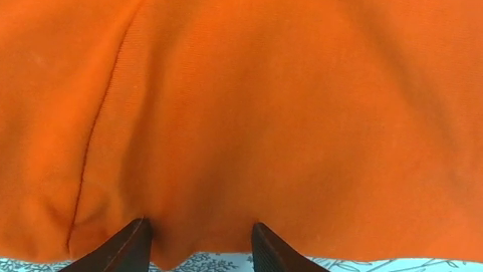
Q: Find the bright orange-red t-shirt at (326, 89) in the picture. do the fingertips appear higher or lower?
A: lower
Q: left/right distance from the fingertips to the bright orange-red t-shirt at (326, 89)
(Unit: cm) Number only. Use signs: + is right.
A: +4.0
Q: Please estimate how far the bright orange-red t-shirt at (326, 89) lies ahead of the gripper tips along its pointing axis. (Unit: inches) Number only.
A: 0.8
